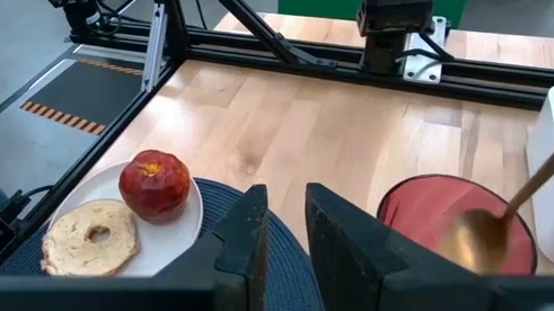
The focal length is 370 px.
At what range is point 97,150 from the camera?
52.5 cm

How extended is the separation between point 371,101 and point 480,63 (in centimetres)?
17.6

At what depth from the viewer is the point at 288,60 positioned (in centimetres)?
62.7

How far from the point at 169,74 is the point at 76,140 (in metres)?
1.406

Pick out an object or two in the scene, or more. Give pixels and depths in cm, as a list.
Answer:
- toasted round (93, 237): 41.5 cm
- red apple (155, 183): 37.2 cm

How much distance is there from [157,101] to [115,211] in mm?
243

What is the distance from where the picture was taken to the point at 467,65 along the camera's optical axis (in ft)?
1.901

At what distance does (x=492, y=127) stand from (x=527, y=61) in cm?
18.3

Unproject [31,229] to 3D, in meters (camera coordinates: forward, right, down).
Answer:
(0.437, -0.310, 0.094)

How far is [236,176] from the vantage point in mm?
495

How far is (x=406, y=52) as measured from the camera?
571 millimetres

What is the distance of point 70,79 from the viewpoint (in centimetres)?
216.5

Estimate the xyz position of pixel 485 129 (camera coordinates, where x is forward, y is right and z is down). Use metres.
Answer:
(0.514, 0.280, -0.036)

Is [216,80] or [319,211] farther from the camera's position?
[216,80]

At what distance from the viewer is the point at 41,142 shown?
179.5cm

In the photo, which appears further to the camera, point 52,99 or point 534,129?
point 52,99

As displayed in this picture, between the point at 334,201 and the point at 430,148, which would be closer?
the point at 334,201

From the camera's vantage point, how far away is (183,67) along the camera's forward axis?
0.682m
